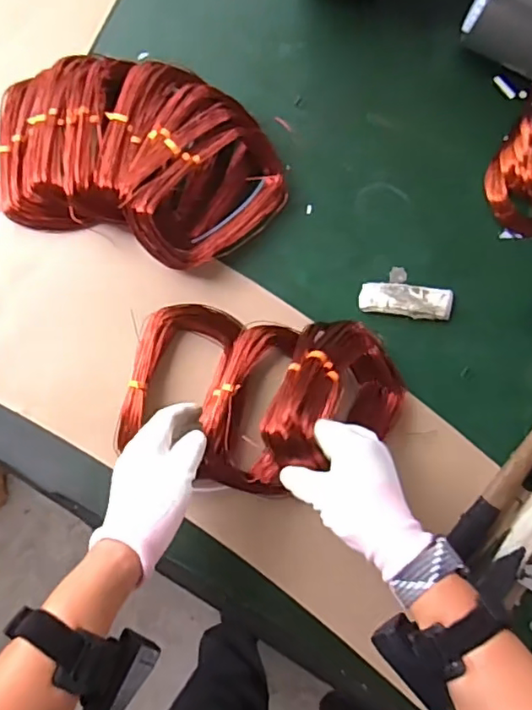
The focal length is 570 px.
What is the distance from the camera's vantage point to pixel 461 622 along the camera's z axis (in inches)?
16.05

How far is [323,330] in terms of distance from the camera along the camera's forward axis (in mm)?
581

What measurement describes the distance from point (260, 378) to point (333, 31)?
42.1cm

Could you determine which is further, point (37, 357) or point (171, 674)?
point (171, 674)

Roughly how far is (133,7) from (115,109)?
0.536 ft

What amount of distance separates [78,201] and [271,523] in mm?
398

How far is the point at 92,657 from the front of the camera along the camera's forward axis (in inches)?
15.24

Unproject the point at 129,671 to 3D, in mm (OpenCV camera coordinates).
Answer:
(-100, 232, 417)

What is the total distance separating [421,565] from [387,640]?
7.8cm

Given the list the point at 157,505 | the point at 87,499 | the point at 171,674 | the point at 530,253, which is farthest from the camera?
the point at 171,674

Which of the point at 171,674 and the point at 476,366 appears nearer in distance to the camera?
the point at 476,366

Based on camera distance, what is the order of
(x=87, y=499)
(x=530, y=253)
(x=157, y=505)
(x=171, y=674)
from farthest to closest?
(x=171, y=674) > (x=530, y=253) > (x=87, y=499) > (x=157, y=505)

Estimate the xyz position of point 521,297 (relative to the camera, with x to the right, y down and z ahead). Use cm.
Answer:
(28.8, -6.5, 64.2)

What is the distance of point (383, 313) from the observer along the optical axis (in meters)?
0.634

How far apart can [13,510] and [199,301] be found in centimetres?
93.7

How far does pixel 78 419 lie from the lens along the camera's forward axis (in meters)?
0.610

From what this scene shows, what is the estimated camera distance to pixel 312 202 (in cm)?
65.2

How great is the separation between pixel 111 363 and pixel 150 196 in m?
0.183

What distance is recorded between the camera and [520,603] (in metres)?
0.607

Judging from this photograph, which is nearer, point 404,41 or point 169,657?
point 404,41

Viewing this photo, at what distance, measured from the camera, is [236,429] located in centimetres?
60.5

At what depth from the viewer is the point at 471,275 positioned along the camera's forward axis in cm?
65.2

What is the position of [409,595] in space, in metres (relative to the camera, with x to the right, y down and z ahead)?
(0.108, 0.182, 0.431)
